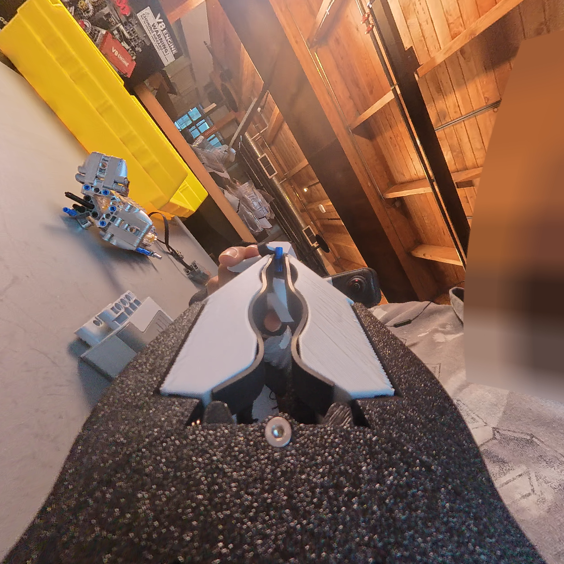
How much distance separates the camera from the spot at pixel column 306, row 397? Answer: The spot at pixel column 306, row 397 has a depth from the camera of 7.5cm.
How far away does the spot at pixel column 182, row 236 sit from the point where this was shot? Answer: Looking through the camera, the spot at pixel column 182, row 236 is about 54.2cm away.
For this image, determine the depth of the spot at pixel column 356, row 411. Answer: From the viewpoint of this photo, the spot at pixel column 356, row 411 is 6.1cm away.
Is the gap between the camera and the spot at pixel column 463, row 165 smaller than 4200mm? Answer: Yep
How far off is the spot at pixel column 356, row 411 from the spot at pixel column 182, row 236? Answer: The 3D distance between the spot at pixel column 182, row 236 and the spot at pixel column 356, row 411 comes to 55.8cm.
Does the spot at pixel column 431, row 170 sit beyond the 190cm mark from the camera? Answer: Yep
